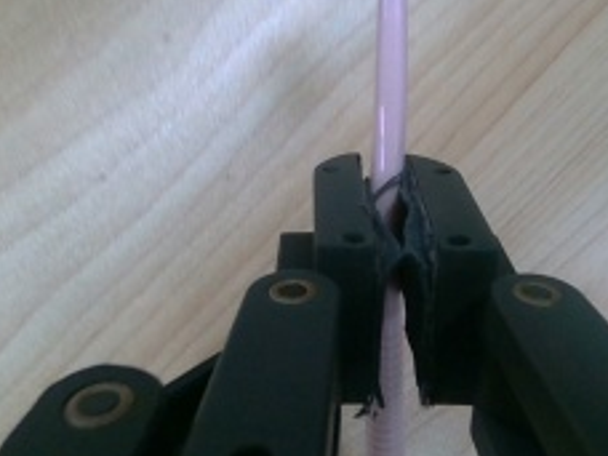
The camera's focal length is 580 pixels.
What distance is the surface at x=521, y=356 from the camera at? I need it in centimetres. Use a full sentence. In this image, the depth of the surface at x=521, y=356 is roughly 6.5 centimetres.
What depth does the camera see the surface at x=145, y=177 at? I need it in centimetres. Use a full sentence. Measured from the camera, the surface at x=145, y=177 is 15.3 centimetres away.
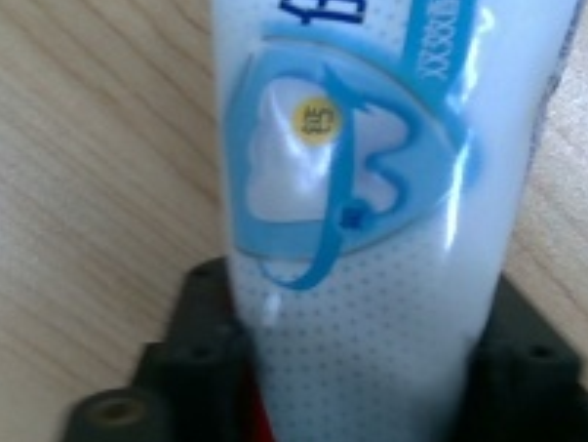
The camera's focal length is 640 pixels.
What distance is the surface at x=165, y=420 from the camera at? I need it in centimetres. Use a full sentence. In this image, the depth of the surface at x=165, y=420 is roughly 6.5 centimetres.
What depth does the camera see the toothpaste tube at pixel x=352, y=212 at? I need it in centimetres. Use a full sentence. Measured from the camera, the toothpaste tube at pixel x=352, y=212 is 6.9 centimetres away.
